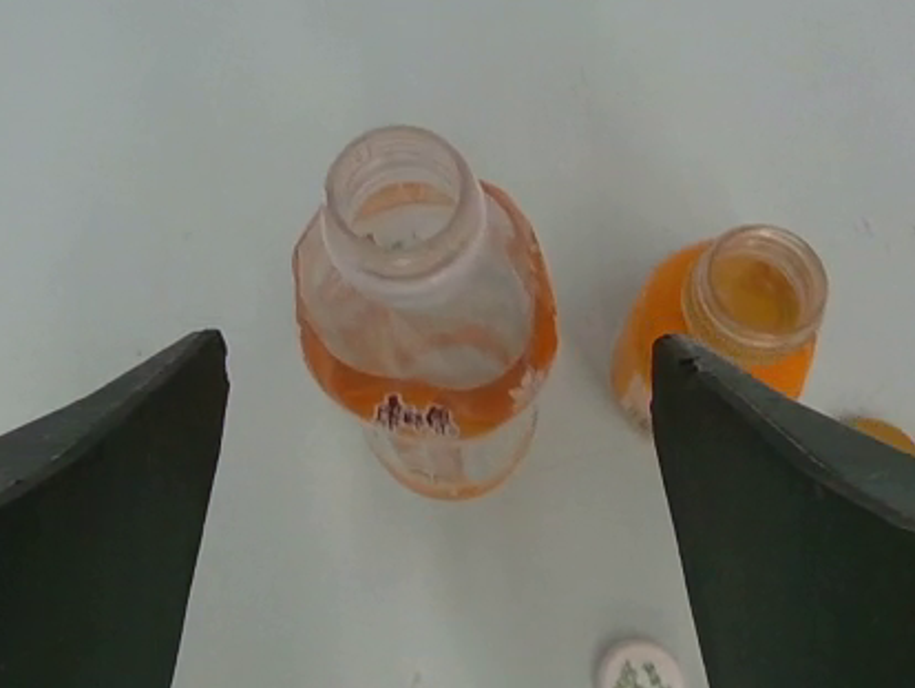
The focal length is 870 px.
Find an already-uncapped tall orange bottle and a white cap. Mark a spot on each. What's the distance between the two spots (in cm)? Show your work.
Already-uncapped tall orange bottle: at (745, 293), depth: about 25.7 cm
White cap: at (642, 680), depth: about 30.6 cm
Gap across the image: about 14.2 cm
Depth gap = 30.6 - 25.7 = 4.9 cm
Distance = sqrt(gap across the image^2 + depth gap^2) = sqrt(14.2^2 + 4.9^2) = 15.0 cm
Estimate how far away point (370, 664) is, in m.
0.32
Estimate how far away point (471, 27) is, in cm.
42.1
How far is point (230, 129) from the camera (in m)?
0.41
